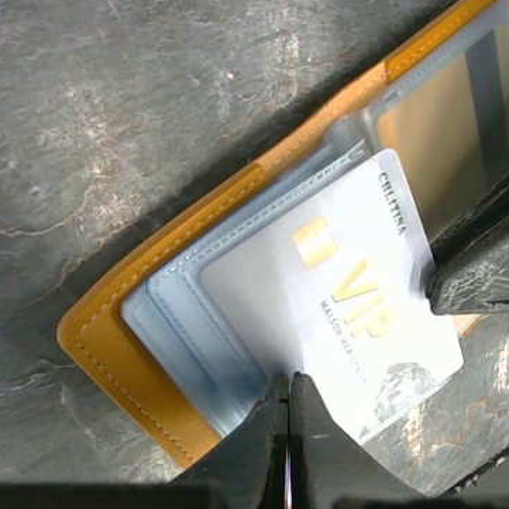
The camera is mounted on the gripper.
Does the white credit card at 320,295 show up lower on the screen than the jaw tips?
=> no
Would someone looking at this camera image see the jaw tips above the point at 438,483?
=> yes
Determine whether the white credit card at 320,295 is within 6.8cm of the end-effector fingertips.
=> yes
